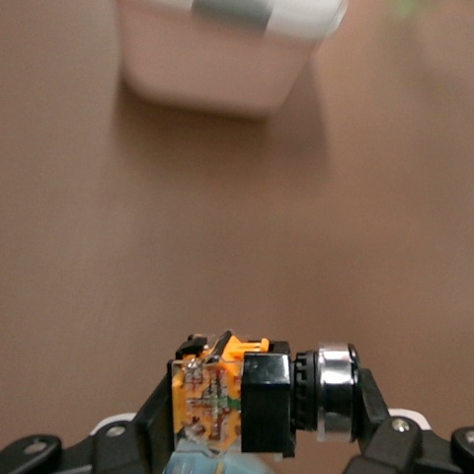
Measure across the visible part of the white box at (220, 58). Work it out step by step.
True size ≈ 19.6 cm
Opposite edges: (122, 58), (308, 58)
Apparent size = 308 − 122 = 186 px
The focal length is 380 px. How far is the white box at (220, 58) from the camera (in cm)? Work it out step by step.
Distance from the camera = focal length × true size ÷ apparent size = 380 × 19.6 ÷ 186 = 40.0 cm
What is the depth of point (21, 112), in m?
0.376
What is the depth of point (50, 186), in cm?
35.0
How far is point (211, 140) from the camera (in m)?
0.437
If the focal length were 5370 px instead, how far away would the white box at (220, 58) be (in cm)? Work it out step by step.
Distance from the camera = focal length × true size ÷ apparent size = 5370 × 19.6 ÷ 186 = 565.9 cm
